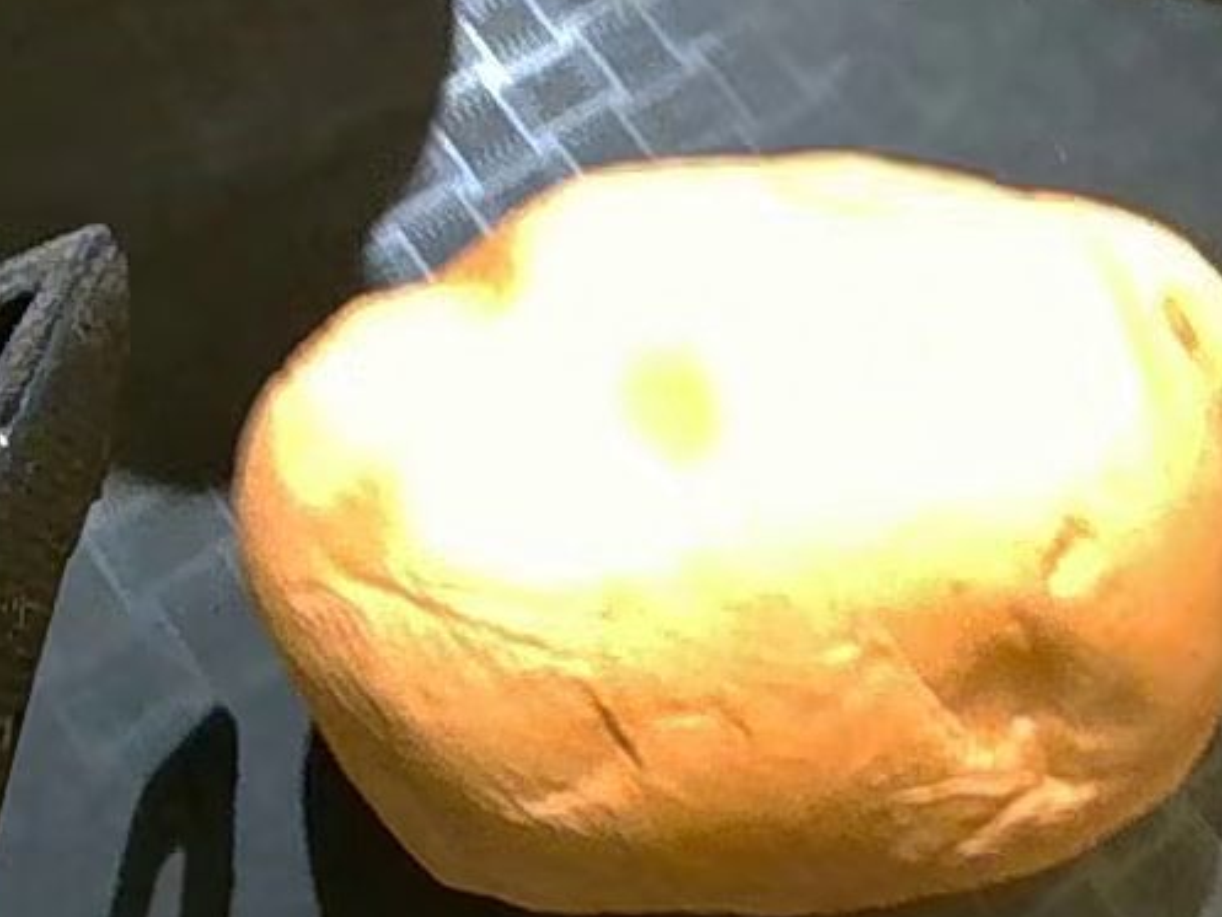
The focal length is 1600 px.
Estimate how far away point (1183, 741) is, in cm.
12.0
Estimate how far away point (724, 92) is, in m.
0.187
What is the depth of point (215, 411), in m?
0.166
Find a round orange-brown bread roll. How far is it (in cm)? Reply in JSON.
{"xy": [770, 497], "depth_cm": 11.2}
